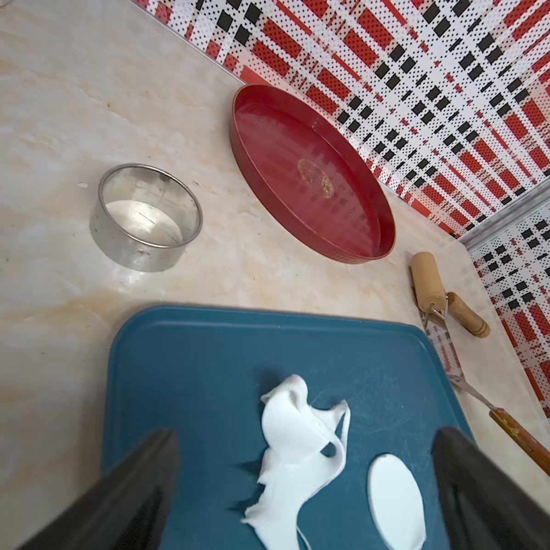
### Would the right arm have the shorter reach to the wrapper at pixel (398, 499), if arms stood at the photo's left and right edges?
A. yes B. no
A.

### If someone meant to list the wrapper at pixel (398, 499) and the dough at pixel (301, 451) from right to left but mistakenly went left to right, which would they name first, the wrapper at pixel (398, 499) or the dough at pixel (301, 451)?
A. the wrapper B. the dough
B.

